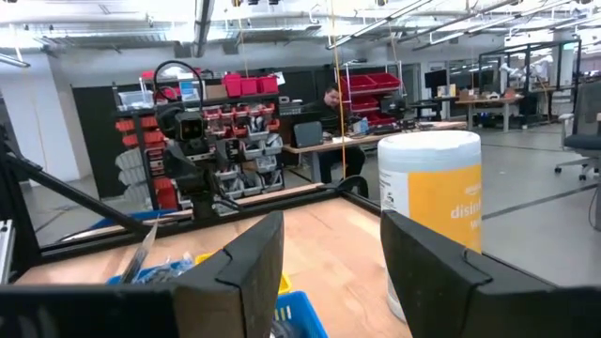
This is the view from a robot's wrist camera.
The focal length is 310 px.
Question: Would you say the spot at (x=128, y=97) is behind the spot at (x=575, y=54), depth-wise, from the camera's view? Write 1 for yes and 0 for no.
Answer: 0

Question: Which of the spot at (x=76, y=226) and the spot at (x=80, y=38) is at the front, depth-wise?
Answer: spot at (x=76, y=226)

Question: Relative to the camera, is the spot at (x=248, y=128) farther off than the spot at (x=96, y=256)? Write 1 for yes and 0 for no.
Answer: 1

Question: What distance is there between the spot at (x=248, y=128) and the spot at (x=575, y=54), in meters? Leave out the unit.
Answer: 5.58

Question: How far back from the lens is the spot at (x=362, y=53), in meters? Leave out the unit.
Answer: 5.27

